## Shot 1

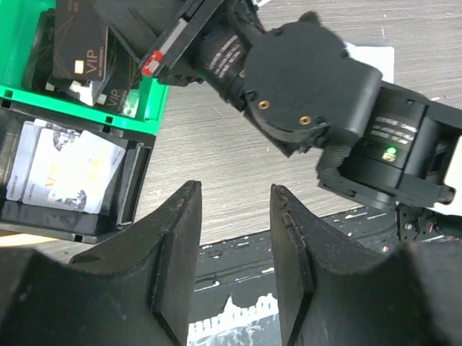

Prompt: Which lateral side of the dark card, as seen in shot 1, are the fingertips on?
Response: right

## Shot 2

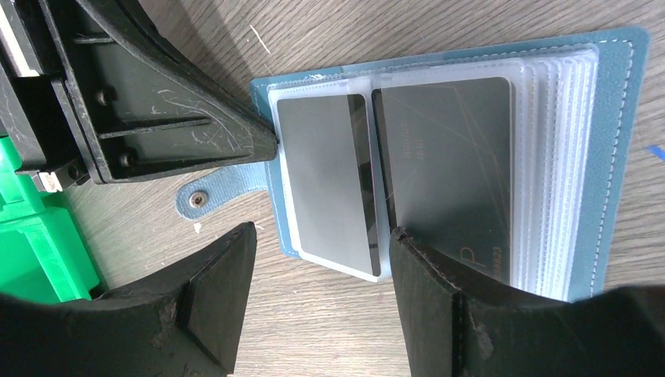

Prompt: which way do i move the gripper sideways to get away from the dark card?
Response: left

